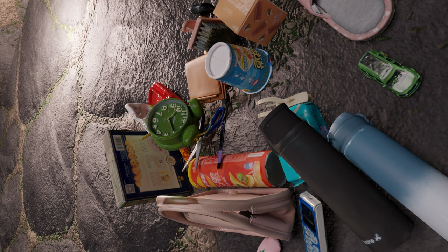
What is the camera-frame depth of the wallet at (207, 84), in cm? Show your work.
Opposite edges: (202, 55), (212, 102)
Real size across the line of sight ~ 10.9 cm
Size in pixels = sqrt((212 - 202)**2 + (102 - 55)**2) = 48 px
Focal length ~ 320 px
Depth = focal length * real size / size in pixels = 320 * 10.9 / 48 = 72.7 cm
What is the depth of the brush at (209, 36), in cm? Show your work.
Opposite edges: (183, 31), (233, 32)
Real size across the line of sight ~ 10.5 cm
Size in pixels = sqrt((233 - 183)**2 + (32 - 31)**2) = 50 px
Depth = focal length * real size / size in pixels = 320 * 10.5 / 50 = 67.2 cm
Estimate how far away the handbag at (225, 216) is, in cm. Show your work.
Opposite edges: (157, 206), (295, 214)
Real size across the line of sight ~ 24.0 cm
Size in pixels = sqrt((295 - 157)**2 + (214 - 206)**2) = 138 px
Depth = focal length * real size / size in pixels = 320 * 24.0 / 138 = 55.7 cm
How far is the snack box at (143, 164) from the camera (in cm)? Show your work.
Opposite edges: (109, 172), (182, 158)
Real size across the line of sight ~ 18.1 cm
Size in pixels = sqrt((182 - 109)**2 + (172 - 158)**2) = 74 px
Depth = focal length * real size / size in pixels = 320 * 18.1 / 74 = 78.3 cm
